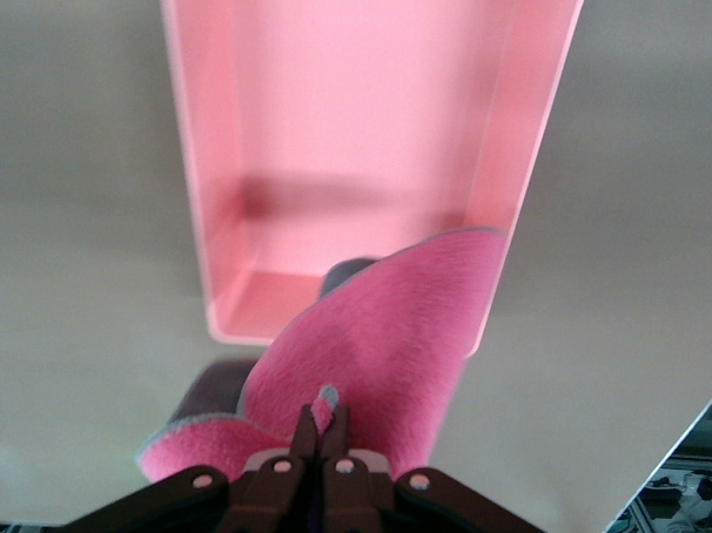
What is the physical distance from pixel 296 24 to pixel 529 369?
18.37 inches

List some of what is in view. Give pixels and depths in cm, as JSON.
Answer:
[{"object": "cloth", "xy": [389, 324], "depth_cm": 17.7}]

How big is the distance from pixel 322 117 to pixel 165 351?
1.162 ft

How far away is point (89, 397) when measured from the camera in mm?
612

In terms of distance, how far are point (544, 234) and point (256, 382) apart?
0.376 metres

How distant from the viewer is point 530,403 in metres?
0.604

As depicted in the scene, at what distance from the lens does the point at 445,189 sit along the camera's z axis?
433 millimetres

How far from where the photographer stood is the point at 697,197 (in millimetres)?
434

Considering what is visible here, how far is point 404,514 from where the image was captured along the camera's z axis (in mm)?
106

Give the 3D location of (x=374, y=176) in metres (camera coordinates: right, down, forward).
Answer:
(0.017, -0.084, 0.426)

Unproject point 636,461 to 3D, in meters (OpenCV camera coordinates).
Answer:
(0.423, 0.295, 0.677)

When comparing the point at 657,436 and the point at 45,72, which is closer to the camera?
the point at 45,72

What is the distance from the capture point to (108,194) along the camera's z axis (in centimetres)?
44.3

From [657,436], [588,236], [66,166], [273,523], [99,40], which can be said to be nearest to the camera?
[273,523]

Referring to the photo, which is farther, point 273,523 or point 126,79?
point 126,79

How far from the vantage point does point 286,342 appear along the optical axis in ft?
0.595

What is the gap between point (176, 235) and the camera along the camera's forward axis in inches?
18.42

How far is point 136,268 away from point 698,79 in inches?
21.98
